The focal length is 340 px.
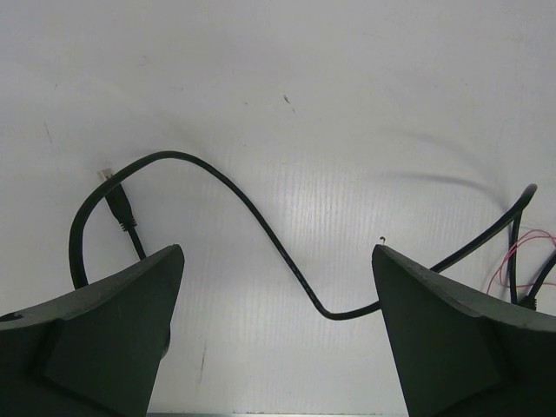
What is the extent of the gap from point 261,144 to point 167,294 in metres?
0.173

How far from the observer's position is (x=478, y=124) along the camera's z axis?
1.003ft

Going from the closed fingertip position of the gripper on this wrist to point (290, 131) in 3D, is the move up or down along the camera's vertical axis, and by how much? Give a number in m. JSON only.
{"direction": "up", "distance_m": 0.085}

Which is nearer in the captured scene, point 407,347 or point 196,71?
point 407,347

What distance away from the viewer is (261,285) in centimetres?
28.6

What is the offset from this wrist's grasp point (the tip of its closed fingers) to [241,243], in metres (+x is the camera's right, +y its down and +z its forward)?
(-0.030, 0.007, 0.131)

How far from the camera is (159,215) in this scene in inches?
10.61

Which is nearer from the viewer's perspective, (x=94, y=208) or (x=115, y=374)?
(x=115, y=374)

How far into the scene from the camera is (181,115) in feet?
0.875

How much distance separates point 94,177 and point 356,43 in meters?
0.238

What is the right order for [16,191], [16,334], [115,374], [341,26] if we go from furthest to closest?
[341,26]
[16,191]
[115,374]
[16,334]

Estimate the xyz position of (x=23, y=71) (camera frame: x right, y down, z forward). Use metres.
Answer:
(-0.189, -0.105, 0.248)

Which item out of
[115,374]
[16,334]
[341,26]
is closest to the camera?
[16,334]

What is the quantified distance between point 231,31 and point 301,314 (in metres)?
0.239

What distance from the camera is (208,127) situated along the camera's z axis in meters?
0.271

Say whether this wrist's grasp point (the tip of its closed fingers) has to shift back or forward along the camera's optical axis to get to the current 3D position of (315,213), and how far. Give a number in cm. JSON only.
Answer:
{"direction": "forward", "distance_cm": 13.9}

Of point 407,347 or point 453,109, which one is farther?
point 453,109

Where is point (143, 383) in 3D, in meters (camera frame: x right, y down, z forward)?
(-0.044, 0.054, 0.108)

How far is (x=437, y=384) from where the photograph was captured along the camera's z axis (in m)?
0.089

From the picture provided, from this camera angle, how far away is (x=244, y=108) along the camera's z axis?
10.78 inches

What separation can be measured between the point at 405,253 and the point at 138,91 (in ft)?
0.851

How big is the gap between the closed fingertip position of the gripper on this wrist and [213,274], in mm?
144

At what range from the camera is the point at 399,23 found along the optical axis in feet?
0.946

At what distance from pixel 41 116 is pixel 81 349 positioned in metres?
0.244

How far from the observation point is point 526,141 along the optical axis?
314 mm

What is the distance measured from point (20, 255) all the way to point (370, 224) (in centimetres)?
28.0

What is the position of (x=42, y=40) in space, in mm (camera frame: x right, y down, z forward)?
(-176, -128, 249)
